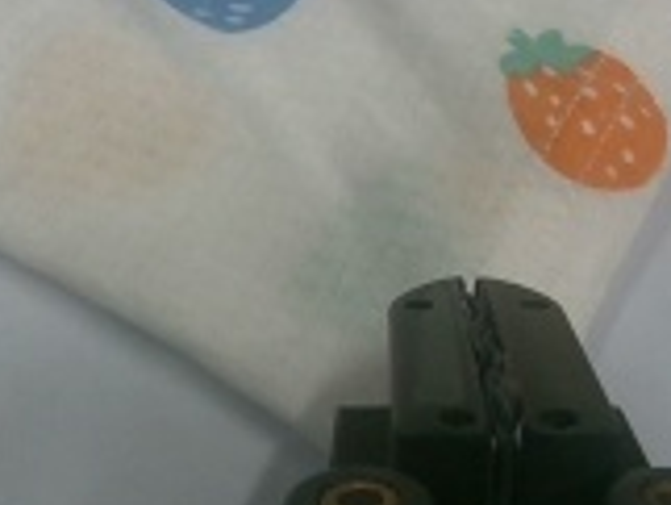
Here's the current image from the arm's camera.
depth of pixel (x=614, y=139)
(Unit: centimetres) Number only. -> 12.9
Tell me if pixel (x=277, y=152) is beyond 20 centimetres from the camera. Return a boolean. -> false
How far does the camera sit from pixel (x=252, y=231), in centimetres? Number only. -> 12.2
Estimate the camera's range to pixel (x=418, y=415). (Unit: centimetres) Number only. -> 7.7
